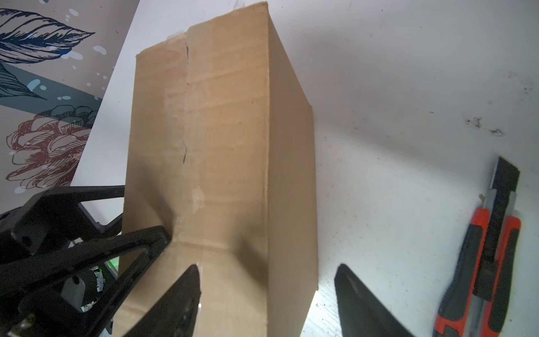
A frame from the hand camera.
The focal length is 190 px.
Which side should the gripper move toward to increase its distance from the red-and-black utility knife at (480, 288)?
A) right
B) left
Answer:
B)
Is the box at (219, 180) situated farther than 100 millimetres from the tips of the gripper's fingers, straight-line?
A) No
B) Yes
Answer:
A)
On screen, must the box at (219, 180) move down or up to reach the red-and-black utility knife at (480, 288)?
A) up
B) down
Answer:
B)
